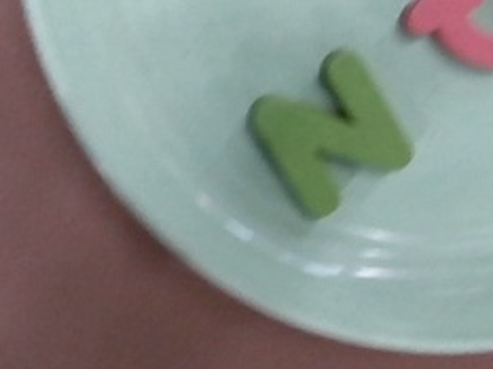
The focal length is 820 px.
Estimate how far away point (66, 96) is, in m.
0.17
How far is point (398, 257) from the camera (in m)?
0.20
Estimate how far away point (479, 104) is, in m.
0.20
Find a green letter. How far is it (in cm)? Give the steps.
Location: (301, 136)
Edges: (274, 169), (383, 100)
Size in the image = √((383 − 274)² + (169 − 100)²) = 129 px
Physical size ≈ 3.0 cm
Depth = focal length × physical size ÷ size in the image = 820 × 3.0 ÷ 129 = 19.1 cm
